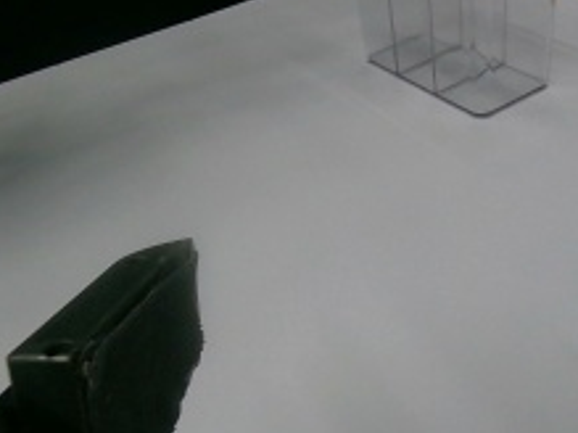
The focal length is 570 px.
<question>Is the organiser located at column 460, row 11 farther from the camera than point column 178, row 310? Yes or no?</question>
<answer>yes</answer>
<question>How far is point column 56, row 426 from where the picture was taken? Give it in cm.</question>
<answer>6.7 centimetres</answer>
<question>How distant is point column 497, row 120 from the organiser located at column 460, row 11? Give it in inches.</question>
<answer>2.5 inches</answer>
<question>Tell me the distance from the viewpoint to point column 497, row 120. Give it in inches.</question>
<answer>12.9 inches</answer>
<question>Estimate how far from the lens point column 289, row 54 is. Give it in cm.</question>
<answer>45.9 centimetres</answer>
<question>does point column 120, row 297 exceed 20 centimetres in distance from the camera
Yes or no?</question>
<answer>no</answer>
